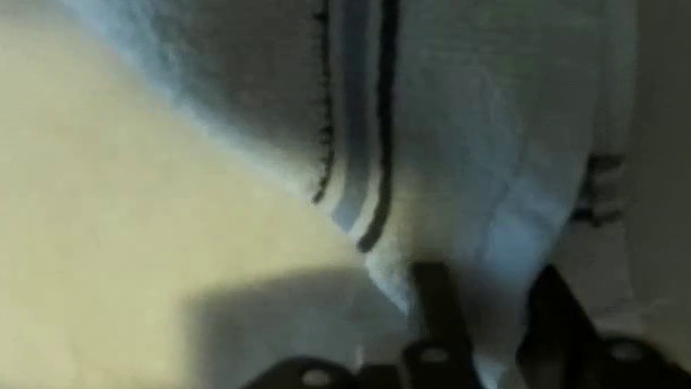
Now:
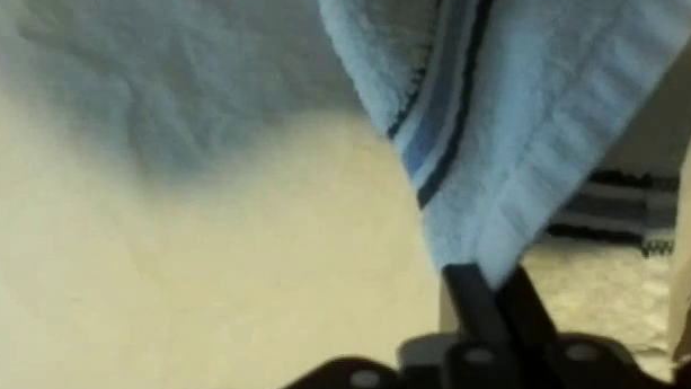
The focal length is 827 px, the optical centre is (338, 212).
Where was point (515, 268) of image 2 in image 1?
moved
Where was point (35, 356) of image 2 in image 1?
out of view
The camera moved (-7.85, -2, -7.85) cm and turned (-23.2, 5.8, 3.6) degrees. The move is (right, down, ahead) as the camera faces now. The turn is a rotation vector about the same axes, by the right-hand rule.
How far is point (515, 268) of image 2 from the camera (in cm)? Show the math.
Match in image 1: it moved, so can't triangulate
Estimated depth: about 16.0 cm
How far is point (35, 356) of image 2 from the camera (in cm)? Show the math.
Match in image 1: out of view, so can't triangulate
Estimated depth: about 31.3 cm
